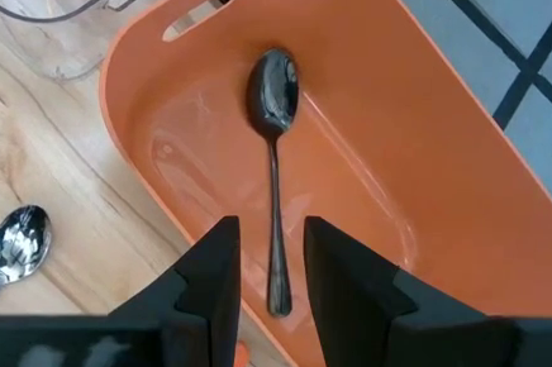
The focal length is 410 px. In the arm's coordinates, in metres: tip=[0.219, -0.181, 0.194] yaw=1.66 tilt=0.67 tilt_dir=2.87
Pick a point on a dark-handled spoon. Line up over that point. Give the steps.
Dark-handled spoon: pixel (275, 152)
Spot straight below the gripper: (176, 259)
Offset right in the picture ≈ 0.075 m
Offset up in the picture ≈ 0.084 m
Picture right, in the arm's axes = (cos(yaw), sin(yaw)) = (cos(1.66), sin(1.66)) = (-0.089, 0.996)
Picture up, in the arm's axes = (-sin(yaw), cos(yaw)) = (-0.996, -0.089)
Move = offset right * picture right + offset up * picture up = 0.075 * (-0.089, 0.996) + 0.084 * (-0.996, -0.089) = (-0.090, 0.067) m
Goal = tip + move = (0.219, -0.181) + (-0.090, 0.067) = (0.129, -0.114) m
Distance to move = sqrt((-0.090)^2 + 0.067^2) = 0.112 m
Lined up before moving (within 0.02 m)? 0.112 >= 0.02, so no
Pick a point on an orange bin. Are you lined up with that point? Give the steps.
Orange bin: pixel (432, 137)
Spot straight below the gripper: (176, 259)
Offset right in the picture ≈ 0.164 m
Offset up in the picture ≈ 0.081 m
Picture right, in the arm's axes = (cos(yaw), sin(yaw)) = (cos(1.66), sin(1.66)) = (-0.089, 0.996)
Picture up, in the arm's axes = (-sin(yaw), cos(yaw)) = (-0.996, -0.089)
Move = offset right * picture right + offset up * picture up = 0.164 * (-0.089, 0.996) + 0.081 * (-0.996, -0.089) = (-0.095, 0.156) m
Goal = tip + move = (0.219, -0.181) + (-0.095, 0.156) = (0.124, -0.025) m
Distance to move = sqrt((-0.095)^2 + 0.156^2) = 0.183 m
Lined up (within 0.02 m)? 0.183 >= 0.02, so no
